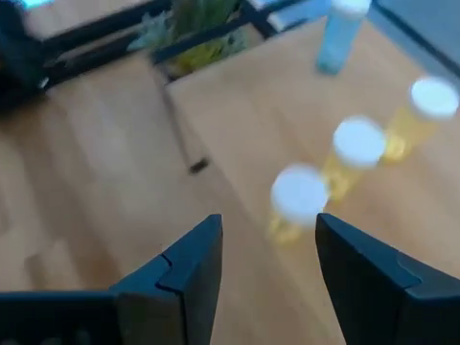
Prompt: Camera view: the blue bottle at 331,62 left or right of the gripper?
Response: right

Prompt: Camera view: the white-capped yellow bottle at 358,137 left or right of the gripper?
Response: right

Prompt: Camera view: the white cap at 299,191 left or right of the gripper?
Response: right

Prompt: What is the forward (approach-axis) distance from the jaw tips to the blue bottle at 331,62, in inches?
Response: 6.6 inches

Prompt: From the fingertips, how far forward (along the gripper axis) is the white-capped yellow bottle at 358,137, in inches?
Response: 2.3 inches

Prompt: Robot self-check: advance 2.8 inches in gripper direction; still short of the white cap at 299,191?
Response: nope

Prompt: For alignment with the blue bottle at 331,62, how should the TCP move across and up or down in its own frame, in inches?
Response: right by 2.3 inches, up by 2.0 inches

